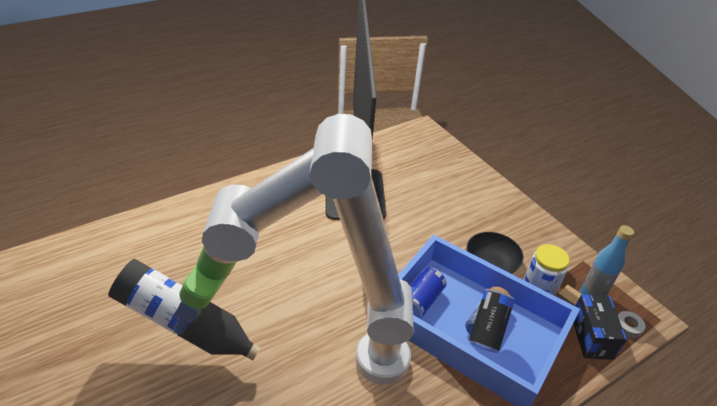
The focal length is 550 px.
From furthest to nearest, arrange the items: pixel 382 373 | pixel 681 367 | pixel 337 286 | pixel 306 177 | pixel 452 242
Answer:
pixel 681 367
pixel 452 242
pixel 337 286
pixel 382 373
pixel 306 177

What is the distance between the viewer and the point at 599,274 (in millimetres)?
1288

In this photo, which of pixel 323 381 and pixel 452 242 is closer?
pixel 323 381

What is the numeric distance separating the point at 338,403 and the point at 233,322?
269mm

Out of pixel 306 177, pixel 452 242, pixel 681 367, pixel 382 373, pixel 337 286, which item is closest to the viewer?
pixel 306 177

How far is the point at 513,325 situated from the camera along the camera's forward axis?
129.1 centimetres

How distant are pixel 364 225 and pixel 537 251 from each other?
0.582 metres

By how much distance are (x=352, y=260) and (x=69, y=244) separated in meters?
0.717

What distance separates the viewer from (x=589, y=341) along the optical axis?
1213 millimetres

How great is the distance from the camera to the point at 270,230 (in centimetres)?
148.1

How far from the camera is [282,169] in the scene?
86.4 cm

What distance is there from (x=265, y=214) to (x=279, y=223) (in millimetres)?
628

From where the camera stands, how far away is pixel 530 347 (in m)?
1.248

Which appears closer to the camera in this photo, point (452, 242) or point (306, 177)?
point (306, 177)

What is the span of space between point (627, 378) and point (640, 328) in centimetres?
116.2

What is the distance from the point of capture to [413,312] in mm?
1260

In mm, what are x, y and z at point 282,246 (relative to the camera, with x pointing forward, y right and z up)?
(1440, -197, -113)

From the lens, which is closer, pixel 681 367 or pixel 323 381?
pixel 323 381

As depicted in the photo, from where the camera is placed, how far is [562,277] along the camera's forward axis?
1.285 meters

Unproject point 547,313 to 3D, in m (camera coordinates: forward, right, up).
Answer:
(1.293, 0.442, -0.258)

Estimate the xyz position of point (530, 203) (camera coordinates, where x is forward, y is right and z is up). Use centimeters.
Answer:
(162.6, 50.6, -0.1)

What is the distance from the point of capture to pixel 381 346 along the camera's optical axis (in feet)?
3.644

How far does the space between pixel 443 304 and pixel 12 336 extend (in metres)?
0.962
